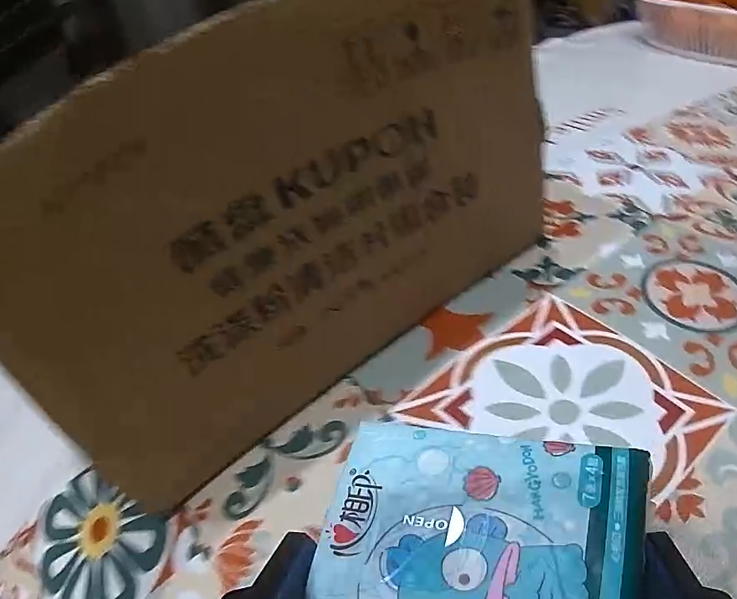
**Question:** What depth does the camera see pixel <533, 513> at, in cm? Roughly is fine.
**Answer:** 9 cm

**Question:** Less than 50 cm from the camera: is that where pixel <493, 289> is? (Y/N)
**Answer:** Y

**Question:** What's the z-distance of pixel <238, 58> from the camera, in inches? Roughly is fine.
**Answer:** 5 in

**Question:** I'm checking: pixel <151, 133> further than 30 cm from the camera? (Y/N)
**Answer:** N

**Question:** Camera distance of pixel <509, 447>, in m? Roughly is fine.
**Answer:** 0.11 m

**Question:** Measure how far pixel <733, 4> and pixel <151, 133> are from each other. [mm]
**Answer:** 707 mm

